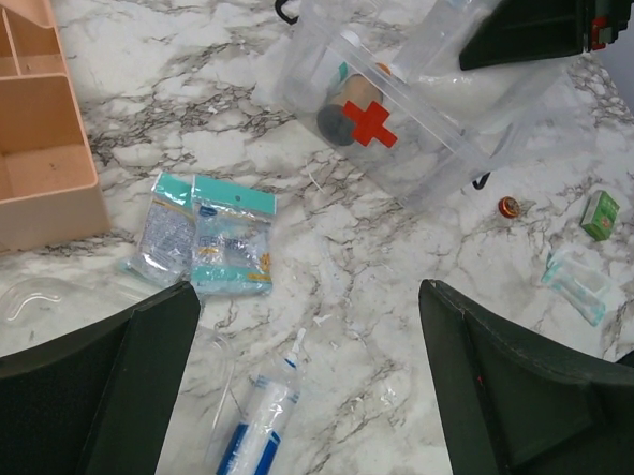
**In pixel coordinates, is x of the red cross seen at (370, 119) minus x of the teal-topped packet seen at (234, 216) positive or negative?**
positive

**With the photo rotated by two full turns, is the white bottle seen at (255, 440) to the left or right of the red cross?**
left

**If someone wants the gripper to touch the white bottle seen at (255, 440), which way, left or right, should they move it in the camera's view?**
left

